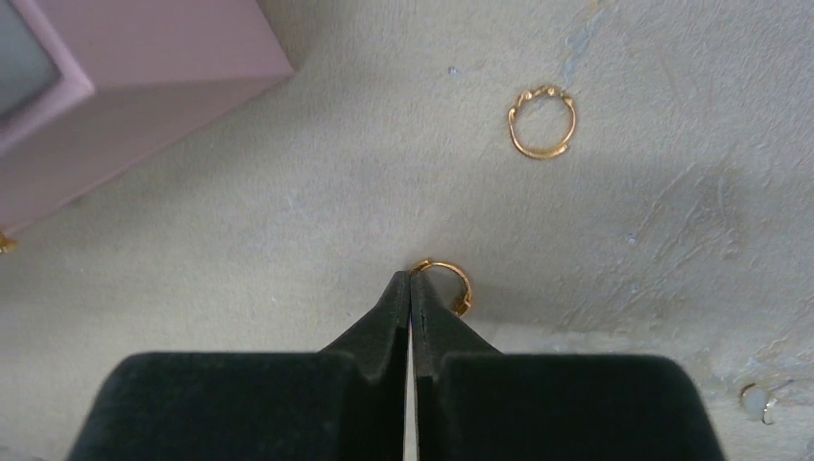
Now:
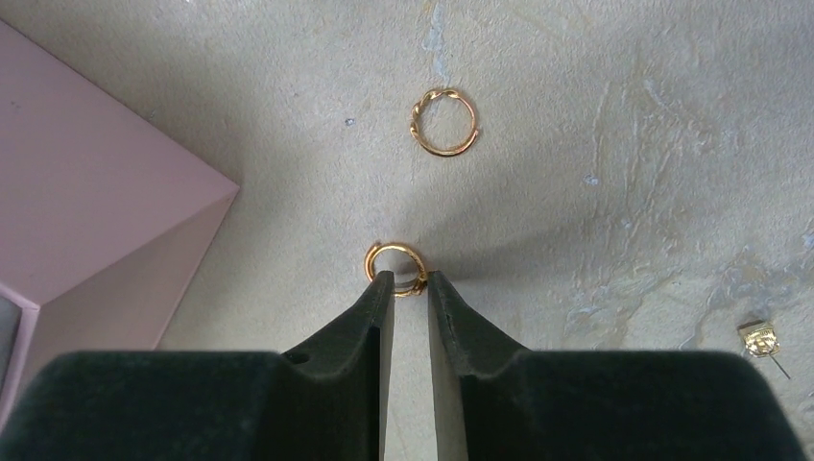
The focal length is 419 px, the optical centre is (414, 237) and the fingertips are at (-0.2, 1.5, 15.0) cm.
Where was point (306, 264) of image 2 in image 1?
[317, 189]
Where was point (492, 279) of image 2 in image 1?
[494, 287]
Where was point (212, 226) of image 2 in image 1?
[237, 99]
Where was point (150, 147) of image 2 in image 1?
out of view
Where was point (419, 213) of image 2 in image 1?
[465, 194]
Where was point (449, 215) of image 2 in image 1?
[491, 209]
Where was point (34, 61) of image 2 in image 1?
out of view
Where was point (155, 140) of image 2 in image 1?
out of view
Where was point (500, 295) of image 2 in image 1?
[491, 304]
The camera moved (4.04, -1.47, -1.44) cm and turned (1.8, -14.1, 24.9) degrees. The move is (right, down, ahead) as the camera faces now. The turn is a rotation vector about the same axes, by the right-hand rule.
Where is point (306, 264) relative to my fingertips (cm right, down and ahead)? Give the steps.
Same point in image 1: (317, 189)
Lens distortion: small
With the camera's turn undone = (317, 189) rotated by (-1.8, 14.1, -24.9) degrees = (411, 225)
Disparity in x = 411 - 306 = 105 px
Pixels from centre = 411 - 414 = -3 px
Depth = (focal length * move right - pixels from centre * move ahead) / disparity = (419 * 4.04 - (-3) * (-1.44)) / 105 = (1692.76 - 4.32) / 105 = 1688.44 / 105 = 16.1 cm
Right of the camera = (x - centre x) * depth / focal length = (306 - 414) * 16.1 / 419 = -4.1 cm
Down from the camera = (y - centre y) * depth / focal length = (264 - 237) * 16.1 / 419 = 1.0 cm
From the fingertips = (right, down, depth) - fingertips = (-4.1, 1.0, 16.1) - (-0.2, 1.5, 15.0) = (-3.9, -0.5, 1.1) cm
Between the fingers? maybe
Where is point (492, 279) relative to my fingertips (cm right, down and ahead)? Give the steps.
Same point in image 1: (494, 287)
Lens distortion: small
With the camera's turn undone = (494, 287) rotated by (-1.8, 14.1, -24.9) degrees = (624, 240)
Disparity in x = 624 - 492 = 132 px
Pixels from centre = 624 - 414 = 210 px
Depth = (focal length * move right - pixels from centre * move ahead) / disparity = (419 * 4.04 - 210 * (-1.44)) / 132 = (1692.76 - (-302.4)) / 132 = 1995.16 / 132 = 15.1 cm
Right of the camera = (x - centre x) * depth / focal length = (492 - 414) * 15.1 / 419 = 2.8 cm
Down from the camera = (y - centre y) * depth / focal length = (279 - 237) * 15.1 / 419 = 1.5 cm
From the fingertips = (right, down, depth) - fingertips = (2.8, 1.5, 15.1) - (-0.2, 1.5, 15.0) = (3.0, 0.0, 0.1) cm
Between the fingers? maybe
